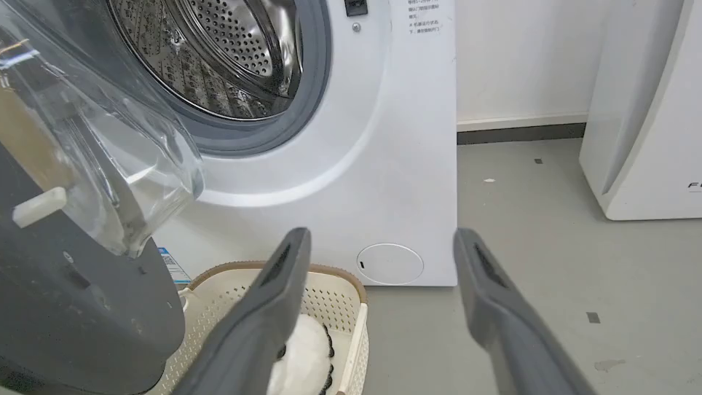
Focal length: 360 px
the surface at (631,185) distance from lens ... 0.61 metres
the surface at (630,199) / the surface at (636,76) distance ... 0.23 metres
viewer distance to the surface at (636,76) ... 0.54 metres
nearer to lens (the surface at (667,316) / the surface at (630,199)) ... the surface at (667,316)
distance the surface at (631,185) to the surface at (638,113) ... 0.13 metres
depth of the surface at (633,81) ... 0.55 metres
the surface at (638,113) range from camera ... 0.56 metres
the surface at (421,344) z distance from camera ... 0.58 metres
